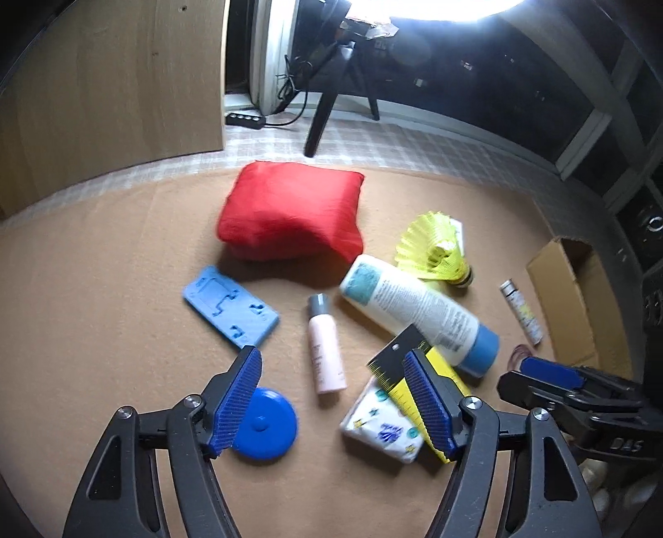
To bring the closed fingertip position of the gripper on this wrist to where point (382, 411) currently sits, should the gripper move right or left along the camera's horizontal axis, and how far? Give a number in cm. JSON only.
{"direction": "right", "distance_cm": 3.2}

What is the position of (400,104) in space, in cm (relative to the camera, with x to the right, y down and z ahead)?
(13.1, -33.7, 38.7)

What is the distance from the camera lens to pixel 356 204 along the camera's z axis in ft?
0.702

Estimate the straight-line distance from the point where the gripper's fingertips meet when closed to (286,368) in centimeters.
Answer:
5.9

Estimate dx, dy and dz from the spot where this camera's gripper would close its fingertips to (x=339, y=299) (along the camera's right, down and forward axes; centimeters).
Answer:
(0.6, -2.0, 7.3)

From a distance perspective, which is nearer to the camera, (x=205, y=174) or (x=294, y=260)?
(x=294, y=260)

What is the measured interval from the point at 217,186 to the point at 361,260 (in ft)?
0.582

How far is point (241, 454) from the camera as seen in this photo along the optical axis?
13.6cm

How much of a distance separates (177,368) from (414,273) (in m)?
0.204

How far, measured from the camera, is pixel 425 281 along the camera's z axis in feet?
0.681

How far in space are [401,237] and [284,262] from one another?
0.351ft

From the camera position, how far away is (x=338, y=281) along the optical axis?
21.1 centimetres

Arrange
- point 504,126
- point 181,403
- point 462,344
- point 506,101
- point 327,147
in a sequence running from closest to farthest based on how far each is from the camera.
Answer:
point 181,403 < point 462,344 < point 327,147 < point 506,101 < point 504,126

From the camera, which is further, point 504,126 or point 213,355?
point 504,126

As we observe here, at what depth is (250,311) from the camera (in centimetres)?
17.9

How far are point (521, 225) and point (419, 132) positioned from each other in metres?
0.244

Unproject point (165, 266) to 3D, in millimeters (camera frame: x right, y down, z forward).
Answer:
(-148, -13, 190)

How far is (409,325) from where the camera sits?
0.172 m

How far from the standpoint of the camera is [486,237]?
0.906 feet

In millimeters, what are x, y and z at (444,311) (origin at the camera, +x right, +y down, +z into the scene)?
(85, 23, 179)

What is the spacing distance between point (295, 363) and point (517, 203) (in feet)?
1.421

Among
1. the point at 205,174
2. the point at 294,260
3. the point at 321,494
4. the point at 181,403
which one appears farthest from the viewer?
the point at 205,174

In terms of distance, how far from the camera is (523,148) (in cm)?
47.7

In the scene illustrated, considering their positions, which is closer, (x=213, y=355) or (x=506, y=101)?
(x=213, y=355)

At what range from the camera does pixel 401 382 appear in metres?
0.149

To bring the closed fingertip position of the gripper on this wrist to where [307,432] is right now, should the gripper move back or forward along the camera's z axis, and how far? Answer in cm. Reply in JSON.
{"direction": "forward", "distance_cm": 2.1}

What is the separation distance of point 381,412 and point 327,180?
18.3 centimetres
